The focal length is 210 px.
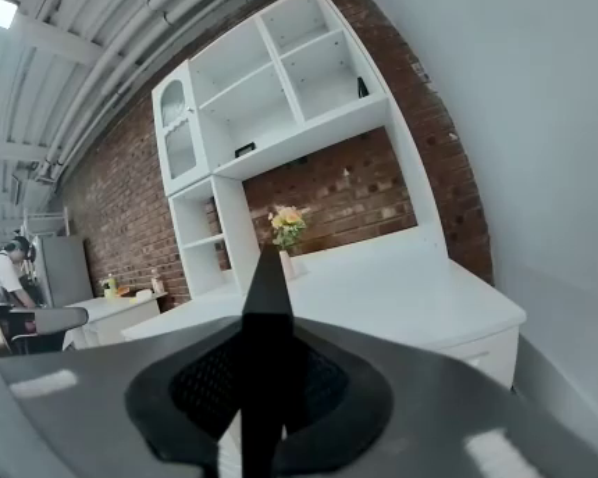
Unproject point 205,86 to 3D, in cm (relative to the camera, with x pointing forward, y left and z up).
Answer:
(79.3, 44.2, 74.4)

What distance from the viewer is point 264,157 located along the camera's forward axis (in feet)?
2.472

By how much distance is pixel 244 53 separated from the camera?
0.761m

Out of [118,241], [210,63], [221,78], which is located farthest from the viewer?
[118,241]

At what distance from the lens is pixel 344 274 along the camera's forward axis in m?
0.751

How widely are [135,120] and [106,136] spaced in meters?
0.597

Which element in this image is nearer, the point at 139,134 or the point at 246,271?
the point at 246,271

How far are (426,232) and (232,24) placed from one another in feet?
5.471

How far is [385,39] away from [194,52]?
129.3 cm

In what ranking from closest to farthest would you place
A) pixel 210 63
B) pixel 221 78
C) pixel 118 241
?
pixel 210 63 → pixel 221 78 → pixel 118 241

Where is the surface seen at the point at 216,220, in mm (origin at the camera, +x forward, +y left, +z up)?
(1129, 470, 101)

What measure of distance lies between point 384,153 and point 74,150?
2.990 m

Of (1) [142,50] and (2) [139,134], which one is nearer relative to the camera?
(1) [142,50]

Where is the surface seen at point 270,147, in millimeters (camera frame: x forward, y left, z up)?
(682, 94, 317)

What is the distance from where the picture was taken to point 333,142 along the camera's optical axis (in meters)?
0.808

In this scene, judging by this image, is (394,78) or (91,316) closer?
(394,78)

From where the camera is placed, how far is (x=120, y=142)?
53.30 inches

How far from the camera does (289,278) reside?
0.848 metres

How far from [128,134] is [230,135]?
1239 mm

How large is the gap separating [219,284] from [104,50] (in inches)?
86.50

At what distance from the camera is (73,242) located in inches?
61.32

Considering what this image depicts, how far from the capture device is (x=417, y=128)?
0.799 m

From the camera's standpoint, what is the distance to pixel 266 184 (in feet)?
3.334
